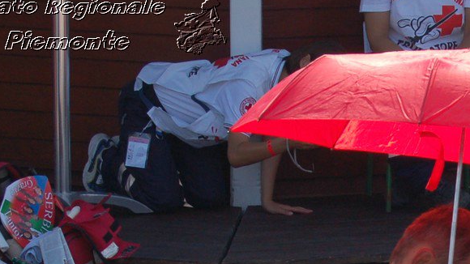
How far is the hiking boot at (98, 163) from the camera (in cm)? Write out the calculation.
Opposite edges: (101, 132), (98, 193)
Real size ~ 35.7 cm
Apparent size = sqrt((101 - 98)**2 + (193 - 132)**2) = 61 px
Focal length ~ 2730 px
Distance from the camera = focal length * real size / apparent size = 2730 * 35.7 / 61 = 1597.7 cm
